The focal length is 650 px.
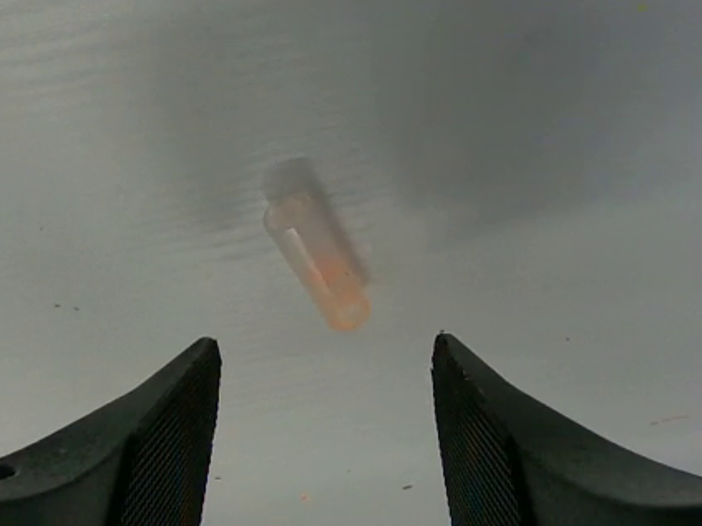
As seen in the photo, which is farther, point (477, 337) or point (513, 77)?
point (477, 337)

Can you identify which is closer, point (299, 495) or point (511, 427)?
point (511, 427)

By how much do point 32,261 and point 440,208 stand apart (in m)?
0.10

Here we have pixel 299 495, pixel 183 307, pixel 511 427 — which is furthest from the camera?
pixel 299 495

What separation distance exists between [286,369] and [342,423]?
0.115 feet

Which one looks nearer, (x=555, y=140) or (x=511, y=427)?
(x=511, y=427)

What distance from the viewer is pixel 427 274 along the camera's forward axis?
17.3 cm

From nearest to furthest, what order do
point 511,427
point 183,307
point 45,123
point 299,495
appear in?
point 511,427
point 45,123
point 183,307
point 299,495

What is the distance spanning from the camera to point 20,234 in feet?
0.50

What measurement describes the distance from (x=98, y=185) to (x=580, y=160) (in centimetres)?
11.0

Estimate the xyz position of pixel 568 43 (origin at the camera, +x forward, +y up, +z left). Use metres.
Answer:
(0.132, 0.044, -0.044)

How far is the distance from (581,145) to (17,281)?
0.14 m

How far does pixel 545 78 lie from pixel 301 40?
51 millimetres

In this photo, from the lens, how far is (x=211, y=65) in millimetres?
128

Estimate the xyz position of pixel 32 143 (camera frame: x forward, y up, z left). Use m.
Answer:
(0.137, 0.026, 0.068)

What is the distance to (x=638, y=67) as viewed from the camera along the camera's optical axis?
0.450 ft

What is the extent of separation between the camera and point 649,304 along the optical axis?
18.9 cm

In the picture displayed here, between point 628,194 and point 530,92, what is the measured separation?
0.04 meters

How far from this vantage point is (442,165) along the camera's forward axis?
15.0 cm

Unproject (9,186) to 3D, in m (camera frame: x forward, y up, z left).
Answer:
(0.143, 0.017, 0.077)

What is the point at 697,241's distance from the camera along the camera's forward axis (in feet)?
0.57

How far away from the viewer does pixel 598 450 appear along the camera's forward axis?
0.08 metres

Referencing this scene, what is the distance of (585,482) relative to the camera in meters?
0.07
